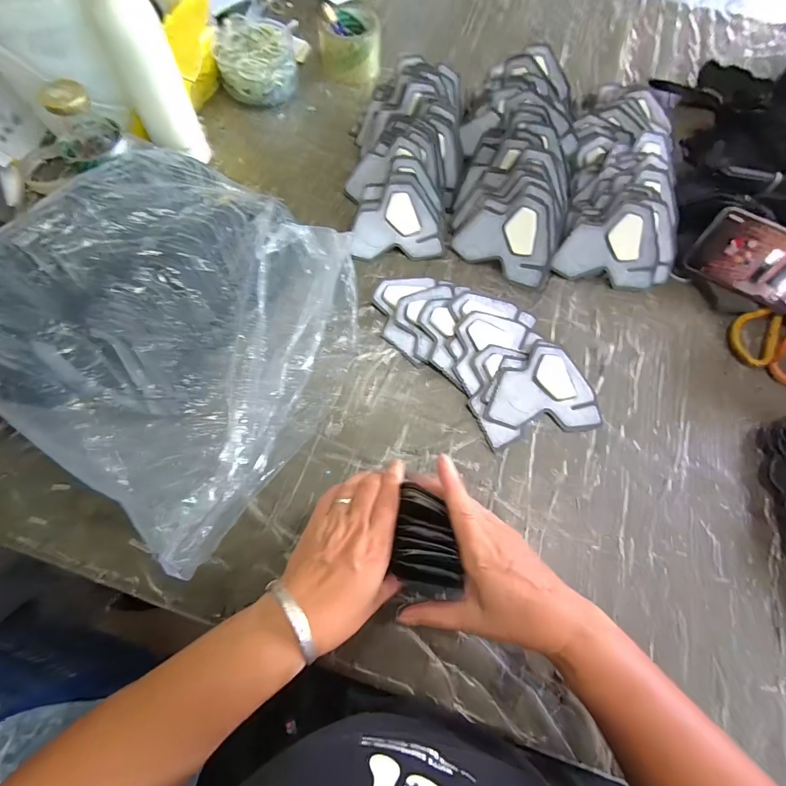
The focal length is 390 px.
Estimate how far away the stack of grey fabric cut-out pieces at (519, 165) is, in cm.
52.2
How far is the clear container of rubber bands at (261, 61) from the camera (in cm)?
63.1
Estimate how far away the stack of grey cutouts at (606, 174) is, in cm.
53.7
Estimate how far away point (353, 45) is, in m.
0.622
